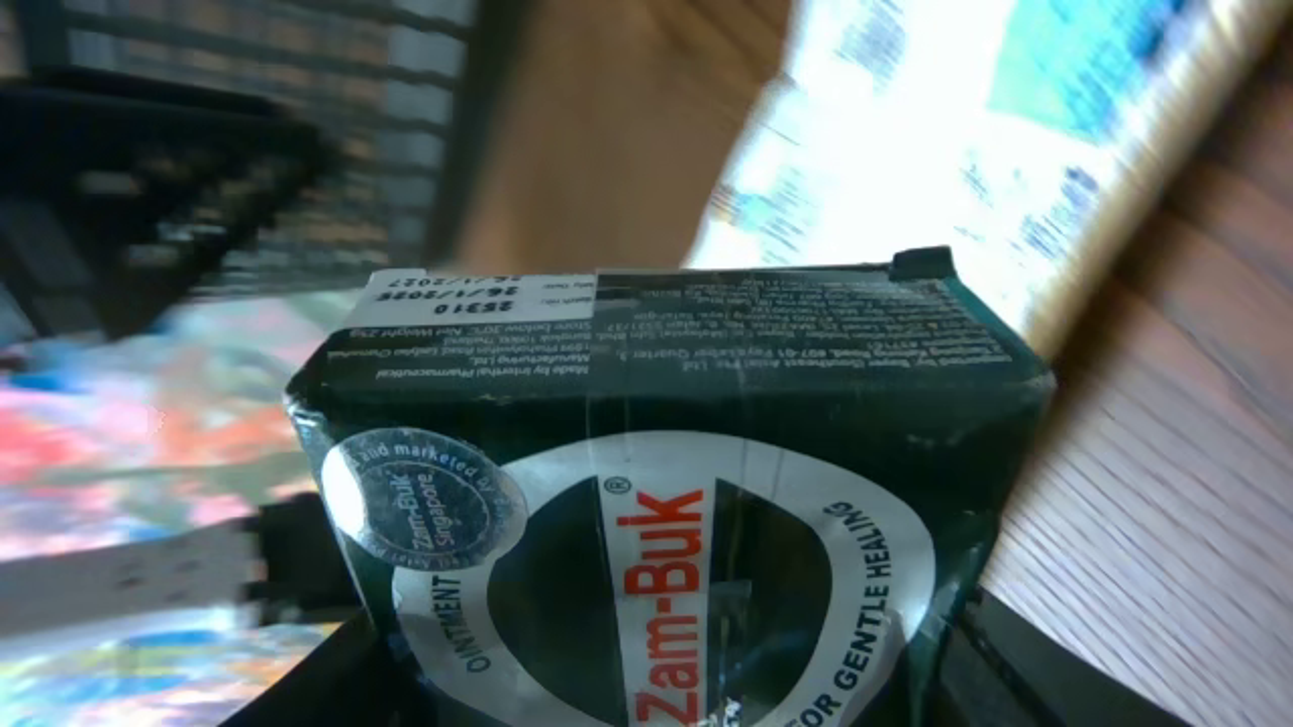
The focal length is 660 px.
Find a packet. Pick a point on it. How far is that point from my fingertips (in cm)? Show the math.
Where the fingertips would meet: pixel (639, 601), depth ≈ 9.5 cm
Packet: pixel (667, 471), depth ≈ 6.1 cm
Ahead = object depth − fingertip depth = 6.1 − 9.5 = -3.4 cm
Right of the fingertips ≈ 0.3 cm
Down from the fingertips ≈ -2.5 cm
Straight-line distance = √(ahead² + right² + down²) = √((-3.4)² + 0.3² + (-2.5)²) = 4.2 cm
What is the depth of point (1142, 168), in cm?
13.1
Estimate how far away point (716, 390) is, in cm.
5.8
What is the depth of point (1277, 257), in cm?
13.5
